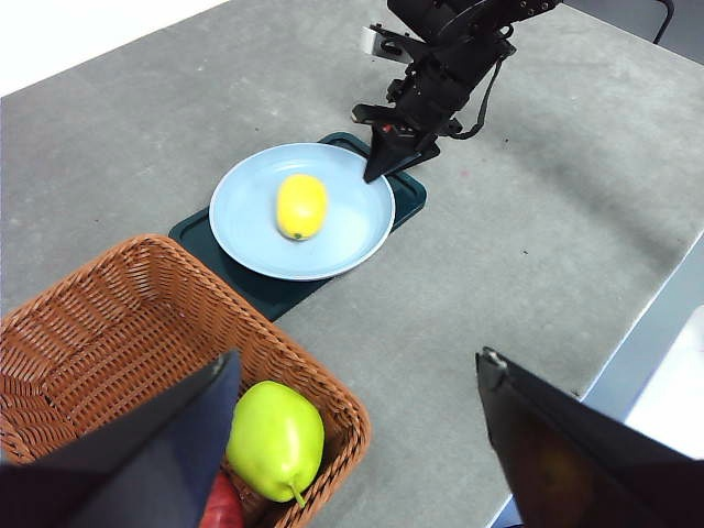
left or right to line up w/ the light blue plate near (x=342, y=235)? left
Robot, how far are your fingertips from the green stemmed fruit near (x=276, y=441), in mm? 246 mm
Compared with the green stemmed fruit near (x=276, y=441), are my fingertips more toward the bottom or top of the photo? top
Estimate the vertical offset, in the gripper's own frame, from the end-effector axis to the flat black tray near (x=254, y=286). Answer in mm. down 131 mm
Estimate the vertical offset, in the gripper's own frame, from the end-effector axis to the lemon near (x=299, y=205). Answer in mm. down 53 mm
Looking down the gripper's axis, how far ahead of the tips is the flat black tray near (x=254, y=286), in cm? 37.0 cm
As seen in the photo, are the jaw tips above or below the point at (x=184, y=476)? above
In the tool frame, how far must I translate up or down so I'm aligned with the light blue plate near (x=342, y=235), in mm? down 94 mm
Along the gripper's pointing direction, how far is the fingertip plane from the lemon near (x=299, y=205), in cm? 40.5 cm
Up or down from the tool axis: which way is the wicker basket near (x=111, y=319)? down
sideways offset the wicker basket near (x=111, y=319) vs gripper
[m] left 0.236 m
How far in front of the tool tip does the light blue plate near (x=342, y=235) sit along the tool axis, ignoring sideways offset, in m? 0.428 m
